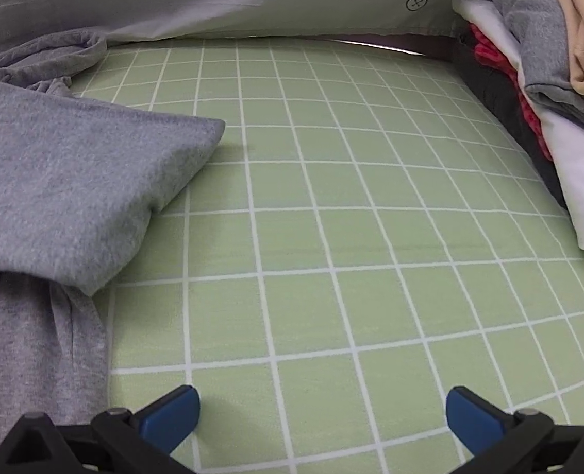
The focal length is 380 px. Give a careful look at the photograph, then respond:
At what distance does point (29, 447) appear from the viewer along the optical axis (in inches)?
2.49

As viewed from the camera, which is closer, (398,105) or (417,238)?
(417,238)

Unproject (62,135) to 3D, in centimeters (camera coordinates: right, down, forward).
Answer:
(-16.6, -7.9, 23.5)

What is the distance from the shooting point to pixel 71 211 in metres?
0.178

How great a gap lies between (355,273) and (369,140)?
0.137 m

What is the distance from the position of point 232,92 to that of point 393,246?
20.5cm

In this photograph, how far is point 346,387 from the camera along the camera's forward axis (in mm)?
157

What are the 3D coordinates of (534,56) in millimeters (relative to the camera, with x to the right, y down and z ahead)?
(188, -156, 239)

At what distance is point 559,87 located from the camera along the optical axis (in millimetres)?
229

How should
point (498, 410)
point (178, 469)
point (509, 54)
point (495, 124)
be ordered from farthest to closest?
point (495, 124)
point (509, 54)
point (498, 410)
point (178, 469)

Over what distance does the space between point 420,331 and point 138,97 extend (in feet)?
0.971

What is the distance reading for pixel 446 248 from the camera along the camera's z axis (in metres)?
0.224

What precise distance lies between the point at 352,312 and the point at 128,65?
1.162ft

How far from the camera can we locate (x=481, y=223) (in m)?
0.246

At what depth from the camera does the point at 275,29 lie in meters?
0.397

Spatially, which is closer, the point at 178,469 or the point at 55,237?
the point at 178,469

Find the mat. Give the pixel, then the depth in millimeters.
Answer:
(344, 257), 208 millimeters

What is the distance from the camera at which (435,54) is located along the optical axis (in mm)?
468
